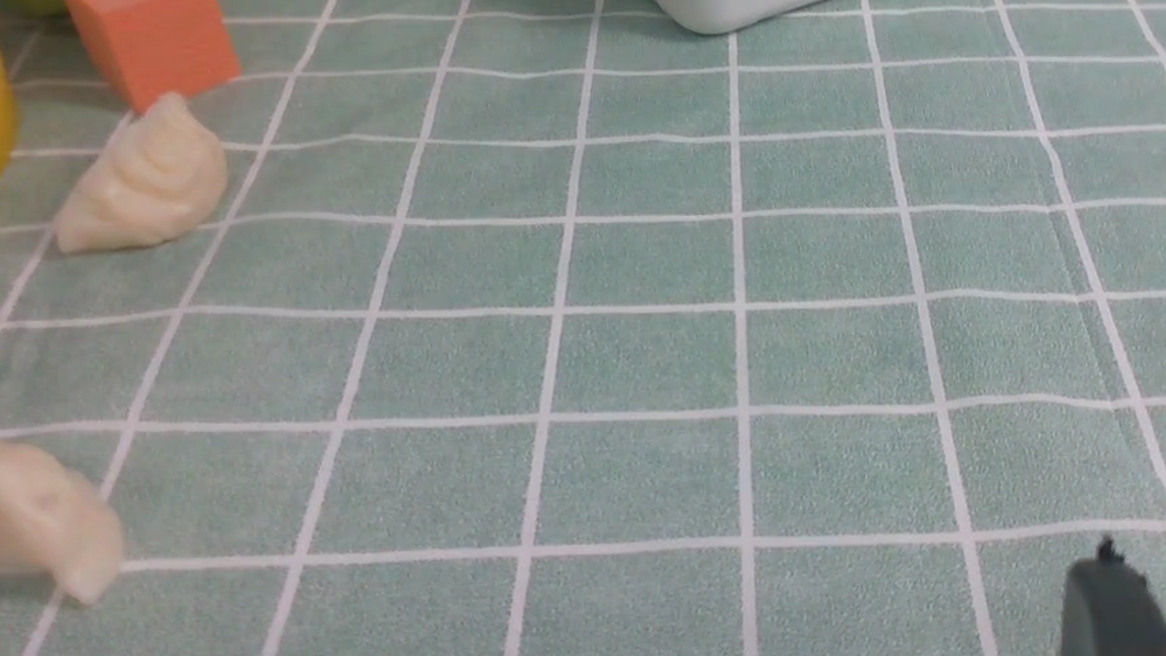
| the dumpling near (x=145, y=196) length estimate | 5 centimetres |
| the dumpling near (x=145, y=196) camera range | 34 centimetres |
